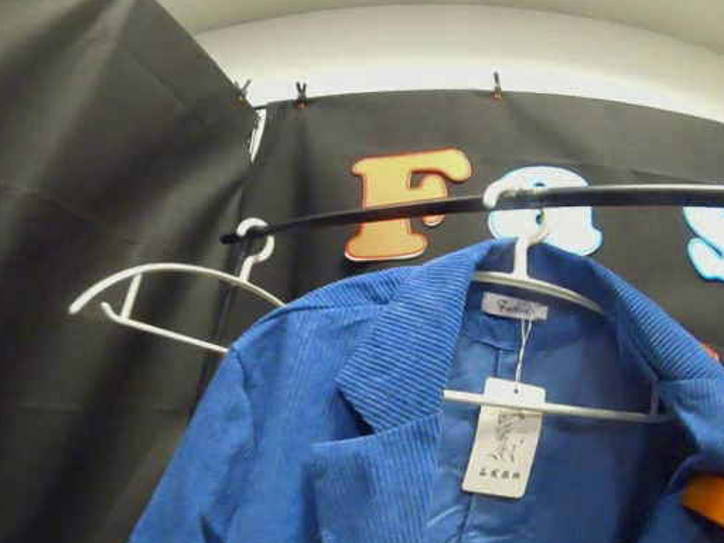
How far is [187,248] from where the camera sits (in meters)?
0.925

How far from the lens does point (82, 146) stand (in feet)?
2.173

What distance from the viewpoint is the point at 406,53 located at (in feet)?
6.471

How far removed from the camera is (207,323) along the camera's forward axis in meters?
0.981

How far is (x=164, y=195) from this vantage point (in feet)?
2.826

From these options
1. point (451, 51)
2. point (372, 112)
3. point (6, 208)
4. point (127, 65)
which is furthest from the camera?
point (451, 51)

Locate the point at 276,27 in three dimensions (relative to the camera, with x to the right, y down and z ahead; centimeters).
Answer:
(-42.7, -173.2, 237.5)

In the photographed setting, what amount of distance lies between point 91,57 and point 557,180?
959 millimetres

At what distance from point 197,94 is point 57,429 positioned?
0.877 meters

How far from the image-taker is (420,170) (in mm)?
993

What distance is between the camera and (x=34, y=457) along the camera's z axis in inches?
20.90

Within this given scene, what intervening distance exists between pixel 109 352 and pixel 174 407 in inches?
9.17

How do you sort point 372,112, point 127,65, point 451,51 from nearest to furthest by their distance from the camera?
point 127,65
point 372,112
point 451,51

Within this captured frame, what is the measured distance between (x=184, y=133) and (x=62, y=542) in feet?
3.250

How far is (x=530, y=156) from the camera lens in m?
0.933

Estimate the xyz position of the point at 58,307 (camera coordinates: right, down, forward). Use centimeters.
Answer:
(-49.0, 4.8, 61.6)

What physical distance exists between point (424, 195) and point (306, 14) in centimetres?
219.5

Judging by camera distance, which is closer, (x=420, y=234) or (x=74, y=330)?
(x=74, y=330)

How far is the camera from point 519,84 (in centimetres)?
109.4

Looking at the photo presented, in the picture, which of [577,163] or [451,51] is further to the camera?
[451,51]

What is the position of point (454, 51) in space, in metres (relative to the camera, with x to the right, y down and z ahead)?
(0.482, -1.207, 1.906)

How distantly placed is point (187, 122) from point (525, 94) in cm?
81.1
